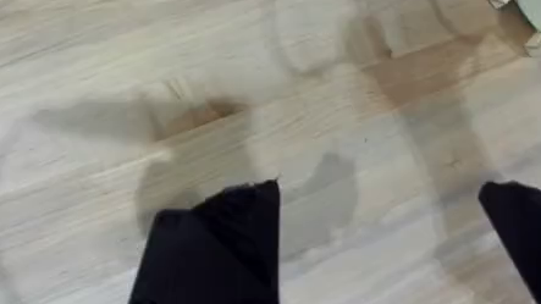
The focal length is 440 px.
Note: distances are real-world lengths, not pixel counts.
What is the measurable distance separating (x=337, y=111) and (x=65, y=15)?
0.24 m

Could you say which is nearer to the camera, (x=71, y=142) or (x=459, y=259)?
(x=71, y=142)

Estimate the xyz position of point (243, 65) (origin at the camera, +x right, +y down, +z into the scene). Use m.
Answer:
(-0.023, -0.076, 0.393)

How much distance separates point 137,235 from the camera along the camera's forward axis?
0.37 m

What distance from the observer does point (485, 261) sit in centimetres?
46.1

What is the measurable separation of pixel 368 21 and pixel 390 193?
0.548ft

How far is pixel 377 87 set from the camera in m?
0.43

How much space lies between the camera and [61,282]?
353 mm

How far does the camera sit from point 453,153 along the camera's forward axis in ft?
1.48

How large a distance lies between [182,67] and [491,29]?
322 mm

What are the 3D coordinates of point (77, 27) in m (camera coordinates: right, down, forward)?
(-0.153, -0.099, 0.358)

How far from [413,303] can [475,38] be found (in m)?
0.28

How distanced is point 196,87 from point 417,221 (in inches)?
9.85

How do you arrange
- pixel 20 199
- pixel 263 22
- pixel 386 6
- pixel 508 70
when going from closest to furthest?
pixel 20 199 < pixel 263 22 < pixel 386 6 < pixel 508 70

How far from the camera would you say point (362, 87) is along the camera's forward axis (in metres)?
0.42

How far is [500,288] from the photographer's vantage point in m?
0.47

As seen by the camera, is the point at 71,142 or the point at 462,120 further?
the point at 462,120

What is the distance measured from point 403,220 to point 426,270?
58 mm

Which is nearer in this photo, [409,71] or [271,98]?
[271,98]

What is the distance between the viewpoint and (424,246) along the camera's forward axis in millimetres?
441

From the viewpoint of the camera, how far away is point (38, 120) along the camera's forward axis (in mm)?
350

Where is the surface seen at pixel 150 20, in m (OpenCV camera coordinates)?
(-0.099, -0.109, 0.372)

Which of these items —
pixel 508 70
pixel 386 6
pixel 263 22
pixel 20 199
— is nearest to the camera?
pixel 20 199
